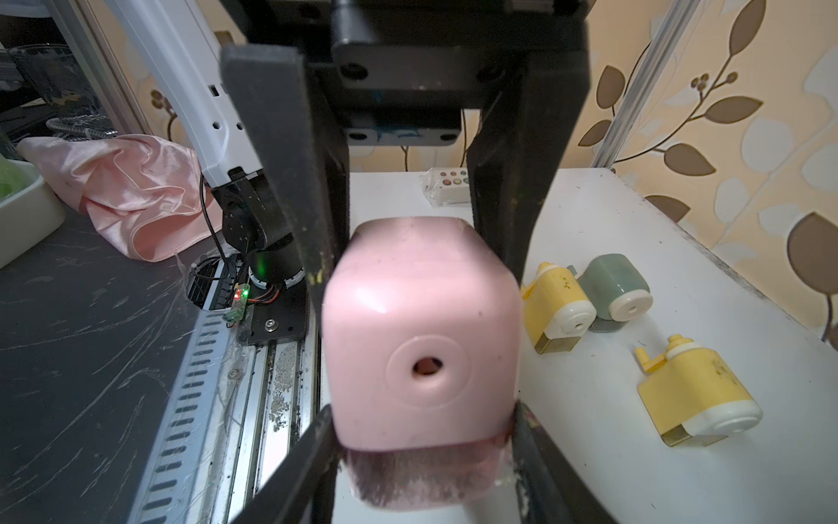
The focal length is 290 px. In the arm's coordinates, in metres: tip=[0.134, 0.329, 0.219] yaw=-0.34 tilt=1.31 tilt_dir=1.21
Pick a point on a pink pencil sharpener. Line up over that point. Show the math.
Pink pencil sharpener: pixel (421, 326)
Spot straight below the gripper: (428, 424)
Offset right in the picture ≈ -0.006 m
Offset up in the picture ≈ 0.005 m
Picture right, in the arm's axes = (cos(yaw), sin(yaw)) = (cos(-0.34), sin(-0.34)) = (0.943, -0.333)
Picture up, in the arm's axes = (-sin(yaw), cos(yaw)) = (0.333, 0.943)
Move = offset right × picture right + offset up × picture up = -0.006 × (0.943, -0.333) + 0.005 × (0.333, 0.943) = (-0.004, 0.007) m
Goal = tip + move = (0.134, 0.329) + (-0.004, 0.007) = (0.130, 0.336) m
Distance to move = √((-0.004)² + 0.007²) = 0.008 m
Lined up before the move (within 0.02 m)? 0.008 < 0.02, so yes
